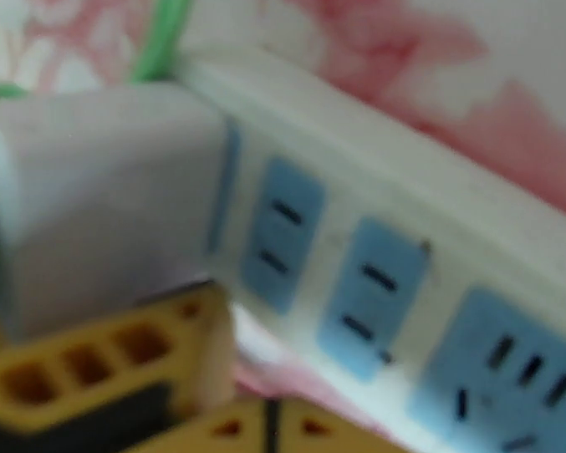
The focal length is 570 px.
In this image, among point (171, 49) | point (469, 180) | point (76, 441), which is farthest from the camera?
point (171, 49)

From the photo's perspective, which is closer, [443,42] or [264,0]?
[443,42]

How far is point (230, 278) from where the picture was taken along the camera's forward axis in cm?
12.8

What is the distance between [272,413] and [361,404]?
0.103ft

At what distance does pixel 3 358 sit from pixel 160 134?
53mm

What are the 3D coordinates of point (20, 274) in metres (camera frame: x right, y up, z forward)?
(-0.051, -0.011, 0.100)

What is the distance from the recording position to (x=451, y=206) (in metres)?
0.089

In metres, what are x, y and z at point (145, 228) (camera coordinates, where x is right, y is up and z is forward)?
(-0.029, -0.001, 0.115)

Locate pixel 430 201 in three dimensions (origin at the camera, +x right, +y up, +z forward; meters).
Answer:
(0.024, 0.004, 0.091)

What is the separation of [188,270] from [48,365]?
4.8 cm

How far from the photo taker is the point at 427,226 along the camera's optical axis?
0.300 feet

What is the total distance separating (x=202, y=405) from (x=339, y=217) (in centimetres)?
4.3

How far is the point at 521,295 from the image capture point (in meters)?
0.082

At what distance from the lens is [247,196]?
11.8cm

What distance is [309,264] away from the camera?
4.36 inches

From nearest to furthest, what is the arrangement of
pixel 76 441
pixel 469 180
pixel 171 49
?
pixel 76 441 < pixel 469 180 < pixel 171 49

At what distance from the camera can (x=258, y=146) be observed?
0.367 ft

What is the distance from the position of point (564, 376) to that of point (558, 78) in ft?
0.182

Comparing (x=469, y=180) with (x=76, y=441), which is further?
(x=469, y=180)

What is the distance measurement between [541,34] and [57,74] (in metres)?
0.209

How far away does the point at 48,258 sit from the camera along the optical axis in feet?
0.338

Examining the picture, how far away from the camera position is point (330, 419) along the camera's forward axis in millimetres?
84
